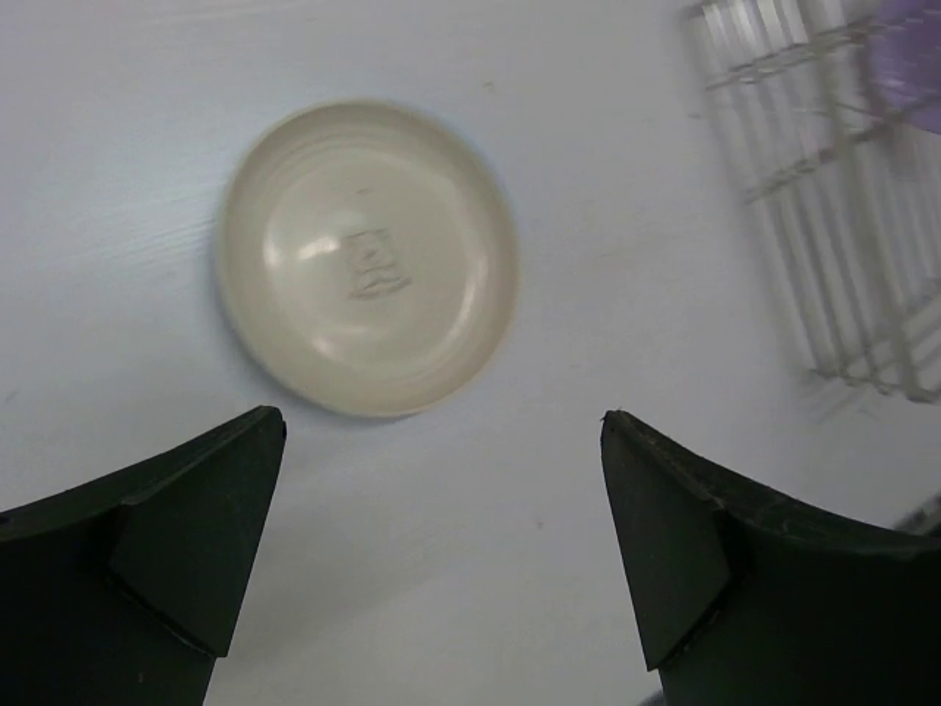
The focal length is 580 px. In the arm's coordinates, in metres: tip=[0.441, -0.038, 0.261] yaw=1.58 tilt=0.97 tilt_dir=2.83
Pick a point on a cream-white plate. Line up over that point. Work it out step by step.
Cream-white plate: at (368, 261)
Where the gripper would land: (303, 392)
Error right in the image ≈ 0.046 m
Error up in the image ≈ 0.085 m
Image right, in the arm's axes = (cos(yaw), sin(yaw)) = (cos(1.58), sin(1.58)) = (-0.009, 1.000)
Image up, in the arm's axes = (-sin(yaw), cos(yaw)) = (-1.000, -0.009)
Move = error right * image right + error up * image up = 0.046 * (-0.009, 1.000) + 0.085 * (-1.000, -0.009) = (-0.085, 0.045) m
Target = tip + move = (0.441, -0.038) + (-0.085, 0.045) = (0.356, 0.007) m
Distance to move = sqrt((-0.085)^2 + 0.045^2) = 0.096 m
Already lined up (within 0.02 m)? 0.096 >= 0.02, so no
